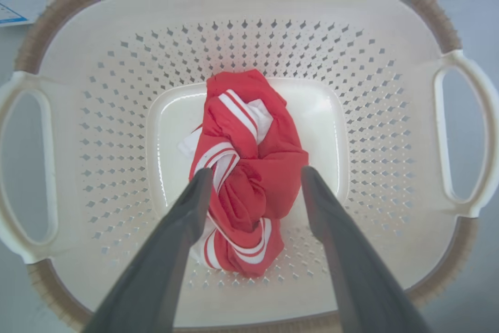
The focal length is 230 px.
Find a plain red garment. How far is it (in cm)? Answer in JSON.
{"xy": [256, 186], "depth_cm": 25.1}
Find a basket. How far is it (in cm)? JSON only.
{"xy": [120, 57], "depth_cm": 19.1}
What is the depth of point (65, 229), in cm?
15.7
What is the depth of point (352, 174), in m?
0.30
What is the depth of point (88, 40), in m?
0.16
